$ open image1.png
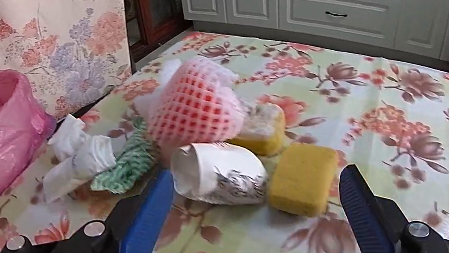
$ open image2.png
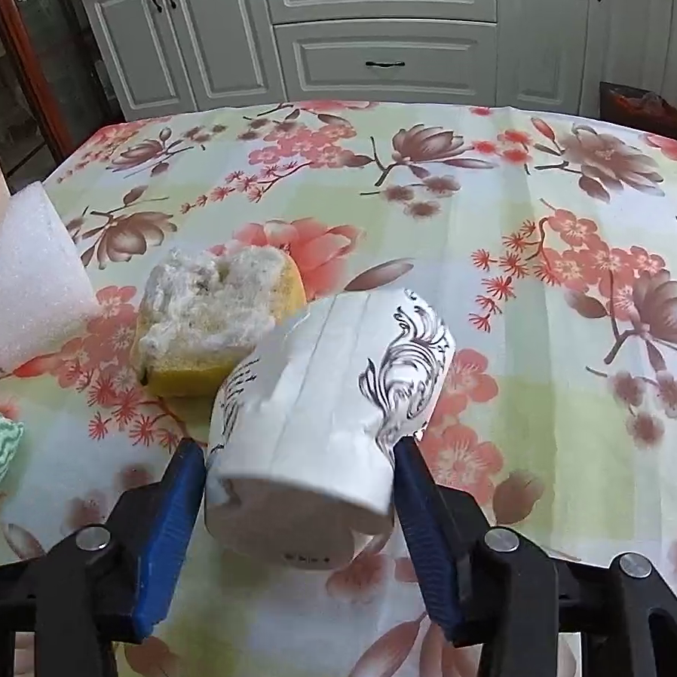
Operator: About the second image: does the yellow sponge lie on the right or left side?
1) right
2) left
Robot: 2
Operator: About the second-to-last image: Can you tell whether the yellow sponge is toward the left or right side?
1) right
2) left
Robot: 1
